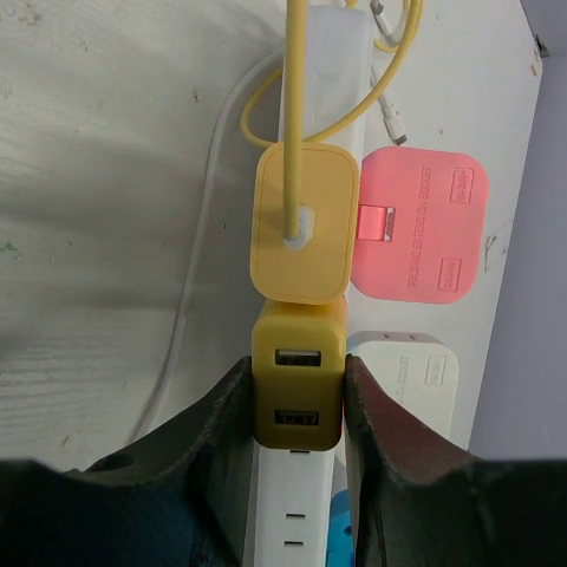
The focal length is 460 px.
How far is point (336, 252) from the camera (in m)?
0.121
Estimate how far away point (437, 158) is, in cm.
19.0
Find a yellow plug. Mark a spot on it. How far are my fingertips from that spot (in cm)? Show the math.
Where the fingertips would meet: pixel (302, 363), depth: about 14.8 cm
Yellow plug: pixel (298, 339), depth: about 12.1 cm
Forward = object depth - fingertip depth = 12.1 - 14.8 = -2.7 cm
Right of the fingertips: about 0.0 cm
Down from the fingertips: about -1.1 cm
Total distance = sqrt(forward^2 + right^2 + down^2) = sqrt((-2.7)^2 + 0.0^2 + (-1.1)^2) = 2.9 cm
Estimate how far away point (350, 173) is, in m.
0.119
